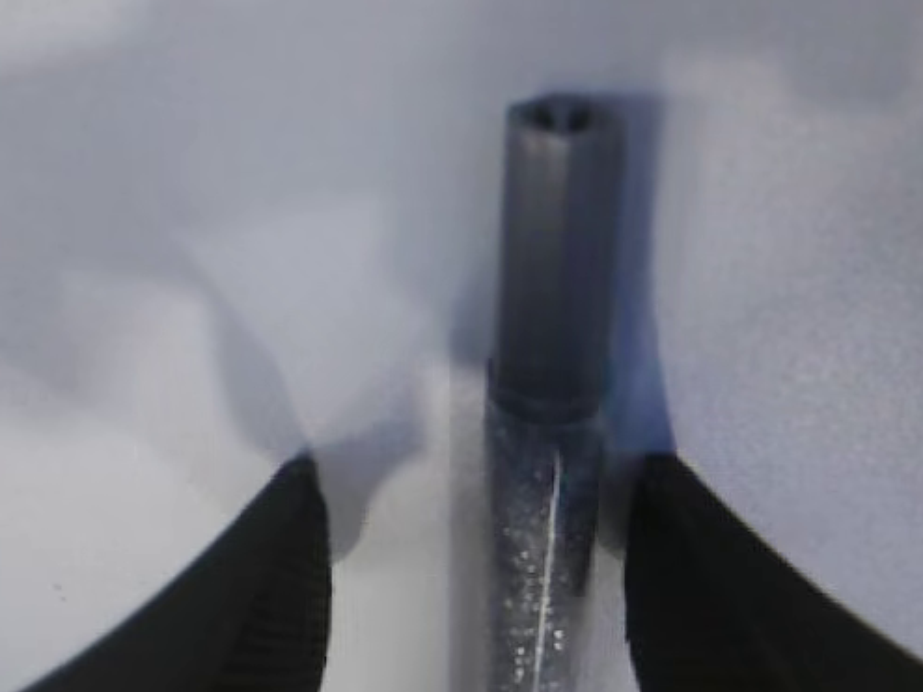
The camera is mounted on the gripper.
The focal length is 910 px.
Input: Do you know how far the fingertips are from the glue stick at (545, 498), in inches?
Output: 0.7 inches
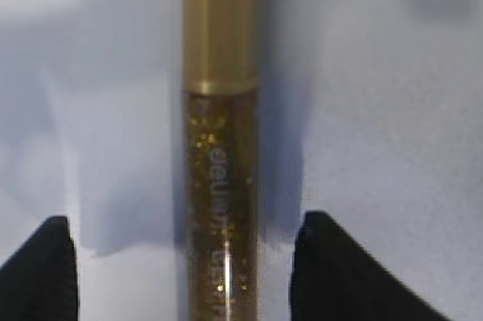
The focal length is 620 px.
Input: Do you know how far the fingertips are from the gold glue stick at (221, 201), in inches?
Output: 0.5 inches
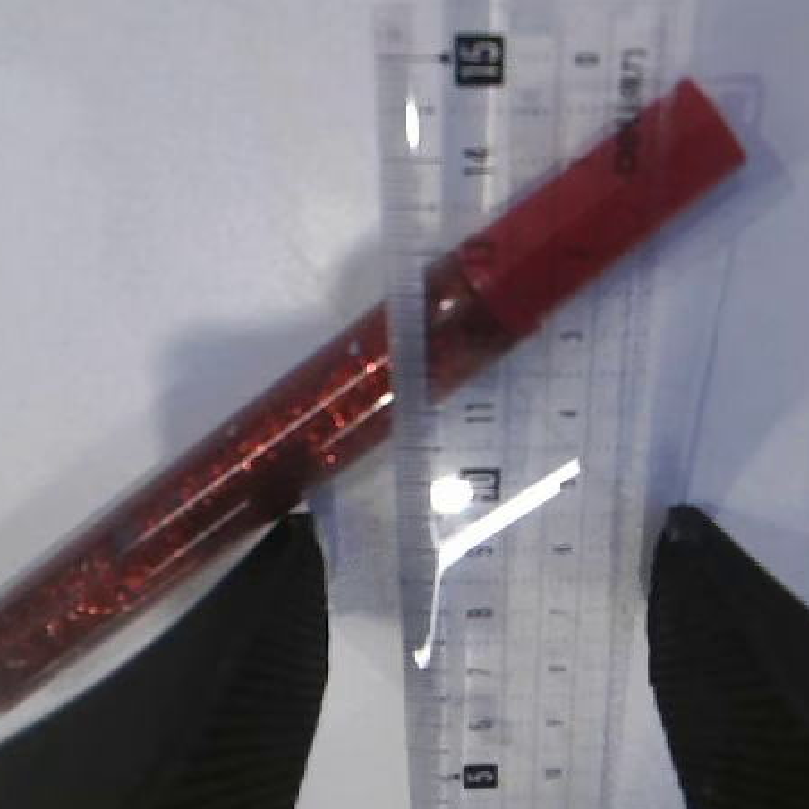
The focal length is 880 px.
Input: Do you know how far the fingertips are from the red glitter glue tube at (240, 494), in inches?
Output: 1.3 inches
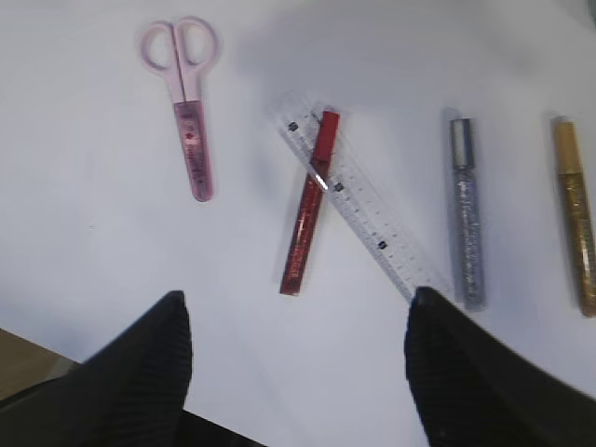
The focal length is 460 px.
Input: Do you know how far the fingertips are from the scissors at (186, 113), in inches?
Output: 8.9 inches
